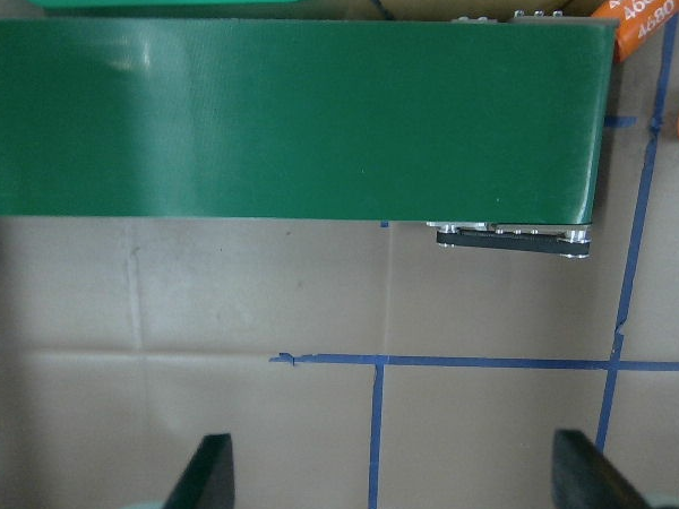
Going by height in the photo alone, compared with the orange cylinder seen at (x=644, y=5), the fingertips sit lower.
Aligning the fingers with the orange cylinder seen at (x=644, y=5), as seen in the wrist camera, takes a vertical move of 22.7 cm up.
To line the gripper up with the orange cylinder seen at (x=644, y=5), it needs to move 21.4 cm right.
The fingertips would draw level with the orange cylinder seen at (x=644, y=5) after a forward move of 26.3 cm.
